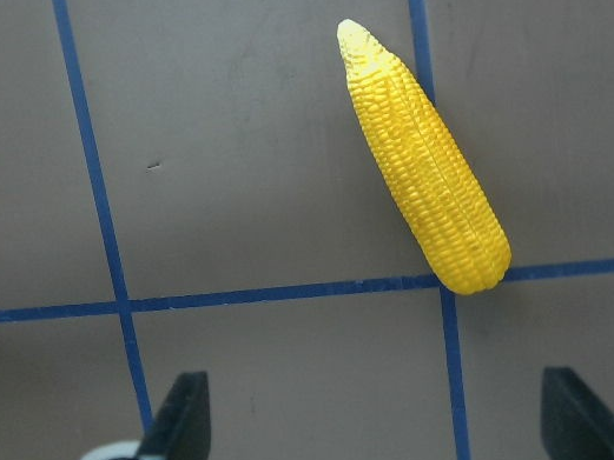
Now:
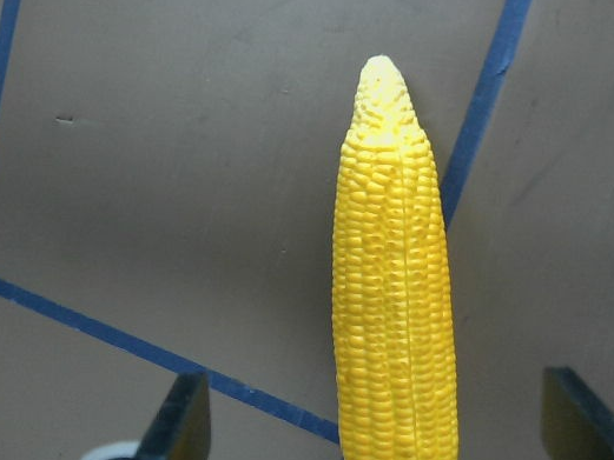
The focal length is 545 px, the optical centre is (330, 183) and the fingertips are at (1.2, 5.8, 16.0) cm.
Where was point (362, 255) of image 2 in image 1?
[392, 143]
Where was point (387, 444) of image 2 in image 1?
[461, 247]
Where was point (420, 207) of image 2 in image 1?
[412, 97]
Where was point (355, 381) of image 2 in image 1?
[424, 221]
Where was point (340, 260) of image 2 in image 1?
[380, 155]
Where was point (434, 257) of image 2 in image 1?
[435, 123]
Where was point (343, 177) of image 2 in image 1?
[357, 103]
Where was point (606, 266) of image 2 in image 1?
[541, 83]
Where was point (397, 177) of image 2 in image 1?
[390, 85]
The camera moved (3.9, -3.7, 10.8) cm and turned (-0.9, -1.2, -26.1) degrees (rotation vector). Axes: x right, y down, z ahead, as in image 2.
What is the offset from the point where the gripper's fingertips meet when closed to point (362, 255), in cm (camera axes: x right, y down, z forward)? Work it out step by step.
In image 1: (392, 143)
Lens distortion: small
Corrected for the turn = (392, 143) rotated by (0.9, 1.2, 26.1) degrees = (417, 169)
Parallax in y = 169 − 255 = -86 px
Pixels from centre = 169 − 183 = -14 px
Depth = (focal length × move down − pixels from centre × move ahead) ÷ parallax = (545 × (-3.7) − (-14) × 10.8) ÷ (-86) = (-2016.5 − (-151.2)) ÷ (-86) = -1865.3 ÷ (-86) = 21.7 cm
Right of the camera = (x − centre x) × depth ÷ focal length = (362 − 330) × 21.7 ÷ 545 = 1.3 cm
Down from the camera = (y − centre y) × depth ÷ focal length = (255 − 183) × 21.7 ÷ 545 = 2.9 cm
Offset = (right, down, depth) − fingertips = (1.3, 2.9, 21.7) − (1.2, 5.8, 16.0) = (0.1, -2.9, 5.7) cm
Would closing now pinch that exact spot? no
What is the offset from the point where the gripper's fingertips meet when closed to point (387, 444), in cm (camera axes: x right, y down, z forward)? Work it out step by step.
In image 1: (461, 247)
Lens distortion: small
Corrected for the turn = (461, 247) rotated by (0.9, 1.2, 26.1) degrees = (433, 293)
Parallax in y = 293 − 444 = -151 px
Pixels from centre = 293 − 183 = 110 px
Depth = (focal length × move down − pixels from centre × move ahead) ÷ parallax = (545 × (-3.7) − 110 × 10.8) ÷ (-151) = (-2016.5 − 1188) ÷ (-151) = -3204.5 ÷ (-151) = 21.2 cm
Right of the camera = (x − centre x) × depth ÷ focal length = (387 − 330) × 21.2 ÷ 545 = 2.2 cm
Down from the camera = (y − centre y) × depth ÷ focal length = (444 − 183) × 21.2 ÷ 545 = 10.2 cm
Offset = (right, down, depth) − fingertips = (2.2, 10.2, 21.2) − (1.2, 5.8, 16.0) = (1.0, 4.4, 5.2) cm
Would closing now pinch that exact spot? no
